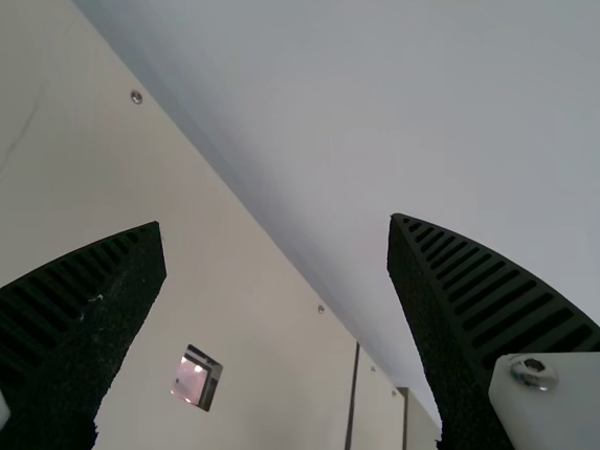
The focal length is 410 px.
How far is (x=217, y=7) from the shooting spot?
400 millimetres

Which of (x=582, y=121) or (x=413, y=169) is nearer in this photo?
(x=582, y=121)

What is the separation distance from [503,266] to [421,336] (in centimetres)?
2.7

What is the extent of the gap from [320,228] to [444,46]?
1.041 ft

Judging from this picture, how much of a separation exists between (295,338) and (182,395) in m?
0.229

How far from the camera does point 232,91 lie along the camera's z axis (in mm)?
471

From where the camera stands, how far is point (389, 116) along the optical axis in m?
0.463

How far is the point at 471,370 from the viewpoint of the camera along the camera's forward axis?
73mm

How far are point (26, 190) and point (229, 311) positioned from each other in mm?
256

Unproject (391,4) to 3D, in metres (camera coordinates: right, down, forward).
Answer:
(0.085, -0.206, 0.374)

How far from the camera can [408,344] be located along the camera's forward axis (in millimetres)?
858

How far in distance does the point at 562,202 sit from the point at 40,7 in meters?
0.599

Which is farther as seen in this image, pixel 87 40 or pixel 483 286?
pixel 87 40

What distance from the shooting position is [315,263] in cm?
70.0

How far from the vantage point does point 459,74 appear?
41.2 cm

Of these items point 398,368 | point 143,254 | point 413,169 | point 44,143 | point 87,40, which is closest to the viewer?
point 143,254

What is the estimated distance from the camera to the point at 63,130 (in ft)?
1.143

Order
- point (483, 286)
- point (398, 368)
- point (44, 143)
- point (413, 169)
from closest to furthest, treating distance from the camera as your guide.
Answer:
point (483, 286) → point (44, 143) → point (413, 169) → point (398, 368)

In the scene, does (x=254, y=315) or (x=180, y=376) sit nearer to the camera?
(x=180, y=376)

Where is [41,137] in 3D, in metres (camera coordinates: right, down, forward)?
(-0.209, -0.071, 0.332)

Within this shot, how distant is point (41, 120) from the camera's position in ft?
1.096

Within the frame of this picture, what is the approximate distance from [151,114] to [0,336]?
0.395m

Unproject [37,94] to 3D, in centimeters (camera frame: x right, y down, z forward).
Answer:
(-21.4, -10.6, 33.4)
